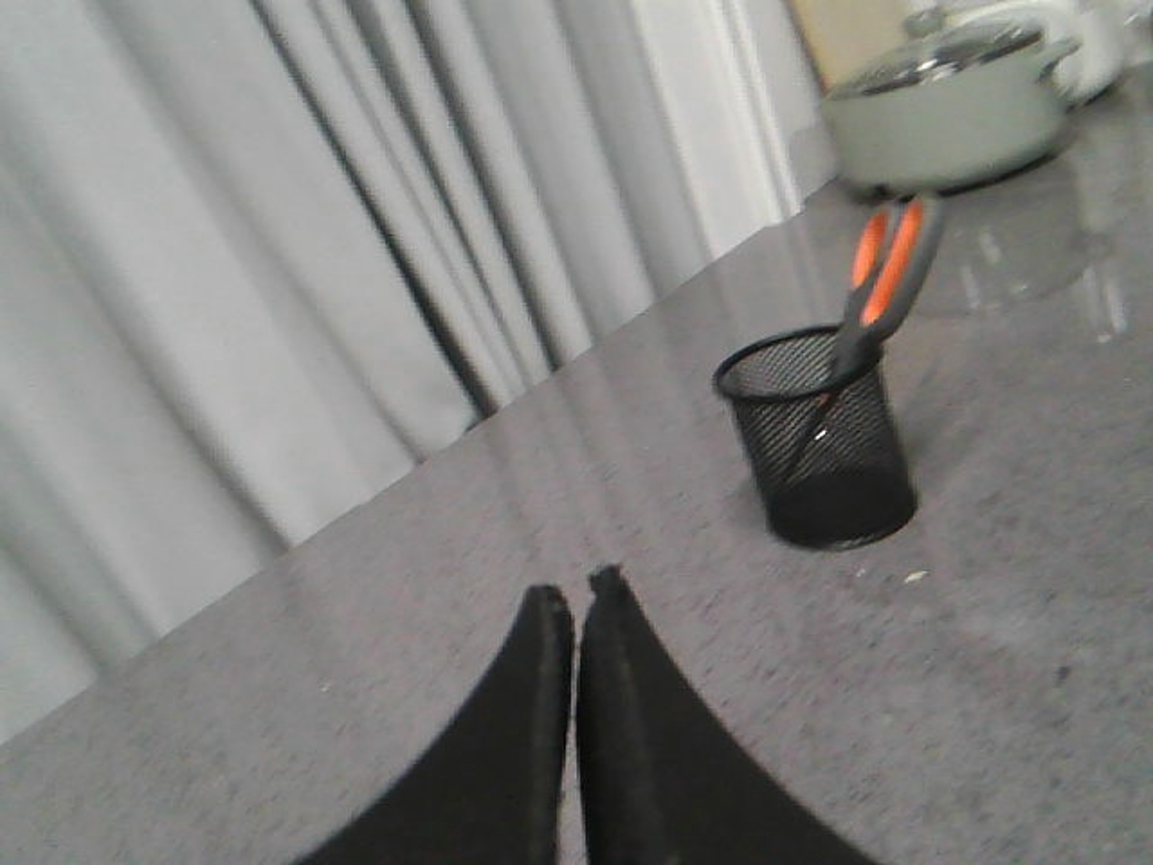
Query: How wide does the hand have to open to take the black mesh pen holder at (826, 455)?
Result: It's about 7.5 cm across.
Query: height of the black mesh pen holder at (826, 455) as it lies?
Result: It's 9.1 cm tall.
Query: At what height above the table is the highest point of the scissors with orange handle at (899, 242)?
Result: It reaches 14.7 cm.
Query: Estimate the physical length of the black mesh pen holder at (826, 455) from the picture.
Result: Roughly 12.0 cm at its longest.
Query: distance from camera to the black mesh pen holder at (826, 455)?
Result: I'd estimate 45.1 cm.
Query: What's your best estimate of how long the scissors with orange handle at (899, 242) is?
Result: Looks like 9.1 cm.
